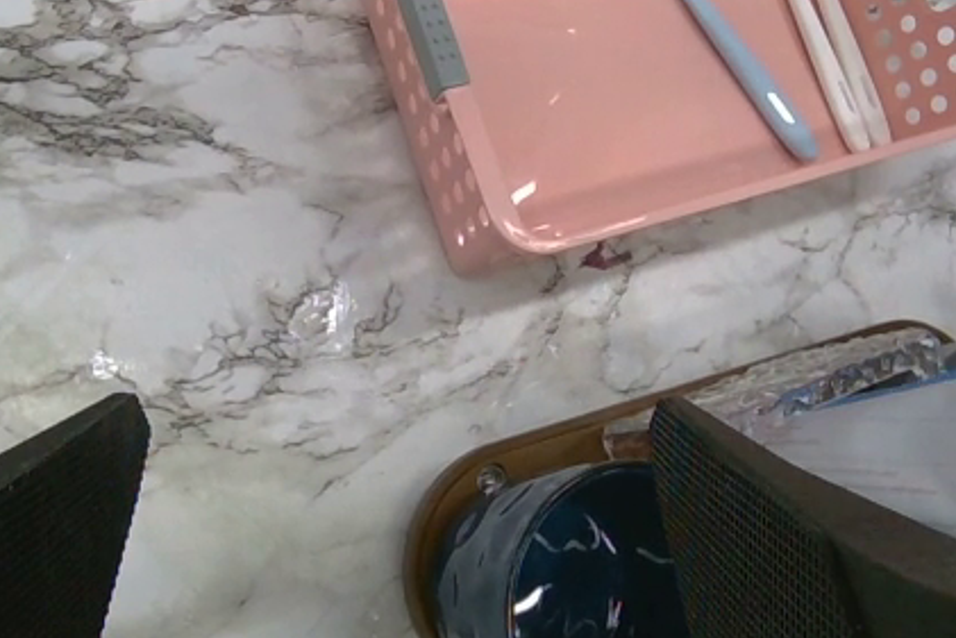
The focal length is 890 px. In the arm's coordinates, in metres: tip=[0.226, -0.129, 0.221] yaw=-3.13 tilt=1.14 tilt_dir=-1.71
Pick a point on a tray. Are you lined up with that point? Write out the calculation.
Tray: at (573, 112)
Spot straight below the gripper: (245, 478)
Gap right in the picture ≈ 0.142 m
Gap up in the picture ≈ 0.170 m
Picture right, in the arm's axes = (cos(yaw), sin(yaw)) = (cos(-3.13), sin(-3.13)) = (-1.000, -0.012)
Picture up, in the arm's axes = (-sin(yaw), cos(yaw)) = (0.012, -1.000)
Move = gap right × picture right + gap up × picture up = 0.142 × (-1.000, -0.012) + 0.170 × (0.012, -1.000) = (-0.140, -0.172) m
Goal = tip + move = (0.226, -0.129) + (-0.140, -0.172) = (0.086, -0.301) m
Distance to move = √((-0.140)² + (-0.172)²) = 0.222 m
Lined up (within 0.02 m)? 0.222 ≥ 0.02, so no
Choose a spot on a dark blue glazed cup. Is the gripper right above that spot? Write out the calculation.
Dark blue glazed cup: at (557, 600)
Spot straight below the gripper: (245, 478)
Gap right in the picture ≈ 0.115 m
Gap up in the picture ≈ -0.045 m
Picture right, in the arm's axes = (cos(yaw), sin(yaw)) = (cos(-3.13), sin(-3.13)) = (-1.000, -0.012)
Picture up, in the arm's axes = (-sin(yaw), cos(yaw)) = (0.012, -1.000)
Move = gap right × picture right + gap up × picture up = 0.115 × (-1.000, -0.012) + (-0.045) × (0.012, -1.000) = (-0.116, 0.044) m
Goal = tip + move = (0.226, -0.129) + (-0.116, 0.044) = (0.110, -0.085) m
Distance to move = √((-0.116)² + 0.044²) = 0.124 m
Lined up (within 0.02 m)? 0.124 ≥ 0.02, so no
